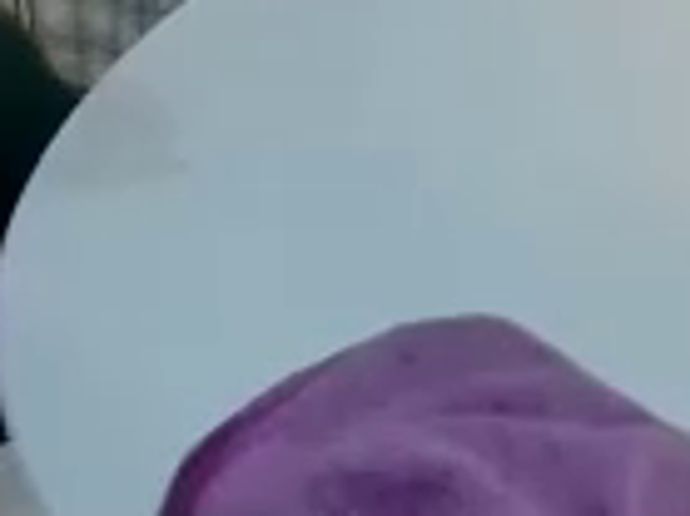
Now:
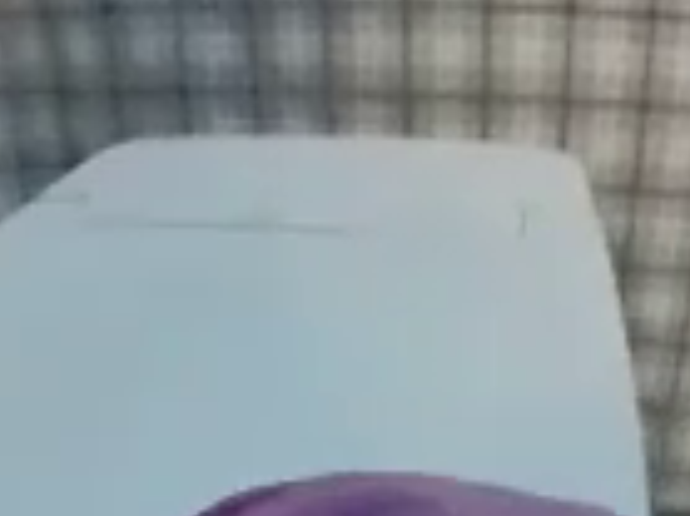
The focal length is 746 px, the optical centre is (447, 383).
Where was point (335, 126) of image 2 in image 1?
out of view
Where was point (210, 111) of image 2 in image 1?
out of view
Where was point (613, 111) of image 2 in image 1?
out of view
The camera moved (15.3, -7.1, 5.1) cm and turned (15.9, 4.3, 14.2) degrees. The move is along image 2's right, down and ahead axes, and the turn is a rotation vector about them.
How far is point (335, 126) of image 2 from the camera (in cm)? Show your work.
Same point in image 1: out of view, so can't triangulate
Depth by eye ≈ 70.8 cm
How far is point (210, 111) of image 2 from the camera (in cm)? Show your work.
Same point in image 1: out of view, so can't triangulate
Depth by eye ≈ 70.8 cm
